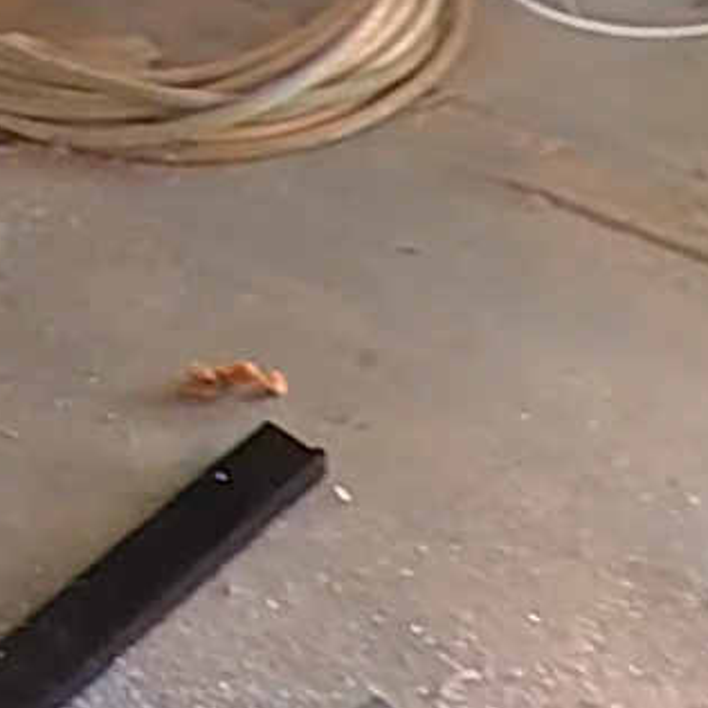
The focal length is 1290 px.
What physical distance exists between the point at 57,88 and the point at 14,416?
0.270m

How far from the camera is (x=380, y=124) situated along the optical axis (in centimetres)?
90.9

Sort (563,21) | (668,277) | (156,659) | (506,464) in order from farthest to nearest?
(563,21) > (668,277) > (506,464) > (156,659)

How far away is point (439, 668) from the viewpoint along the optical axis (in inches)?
24.33

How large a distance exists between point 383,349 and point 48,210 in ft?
0.843

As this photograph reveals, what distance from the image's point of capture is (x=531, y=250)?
82.3 centimetres

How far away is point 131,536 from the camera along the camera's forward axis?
65.0cm

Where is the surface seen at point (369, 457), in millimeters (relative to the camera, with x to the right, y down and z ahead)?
(8, 56, 702)

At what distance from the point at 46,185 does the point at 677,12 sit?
19.26 inches

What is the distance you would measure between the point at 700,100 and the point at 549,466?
34.9 centimetres

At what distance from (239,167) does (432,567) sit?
1.141 feet

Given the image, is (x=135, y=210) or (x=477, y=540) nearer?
(x=477, y=540)

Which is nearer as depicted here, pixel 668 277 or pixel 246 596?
pixel 246 596

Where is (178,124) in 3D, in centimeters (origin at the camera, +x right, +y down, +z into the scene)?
(-11.9, -15.5, 87.0)

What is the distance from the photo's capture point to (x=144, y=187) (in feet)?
2.848

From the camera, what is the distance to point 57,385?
73.5 centimetres

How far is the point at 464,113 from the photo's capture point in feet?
3.012

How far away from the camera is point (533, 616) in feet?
2.078

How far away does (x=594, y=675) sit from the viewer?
0.615 m

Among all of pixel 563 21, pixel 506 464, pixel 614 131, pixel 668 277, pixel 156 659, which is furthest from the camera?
pixel 563 21

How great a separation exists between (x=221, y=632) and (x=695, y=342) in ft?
1.106

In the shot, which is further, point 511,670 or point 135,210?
point 135,210

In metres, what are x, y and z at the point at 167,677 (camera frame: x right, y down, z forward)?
(-0.089, 0.155, 0.606)
